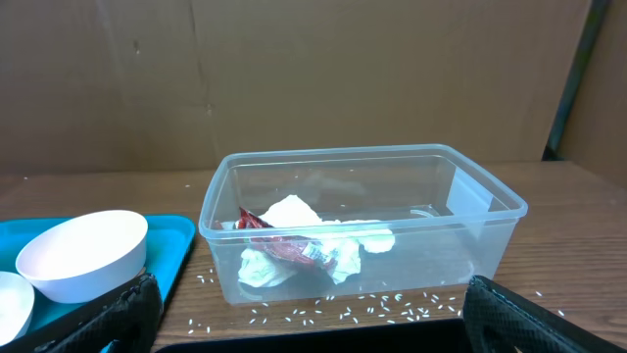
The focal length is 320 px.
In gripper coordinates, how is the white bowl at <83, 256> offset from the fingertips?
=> Left: 26.2 centimetres, down: 16.4 centimetres, forward: 21.6 centimetres
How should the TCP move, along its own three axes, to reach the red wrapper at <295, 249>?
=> Left: 1.5 centimetres, down: 11.4 centimetres, forward: 16.8 centimetres
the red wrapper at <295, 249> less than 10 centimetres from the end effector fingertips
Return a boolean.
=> False
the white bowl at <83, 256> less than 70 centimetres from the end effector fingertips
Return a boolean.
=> True
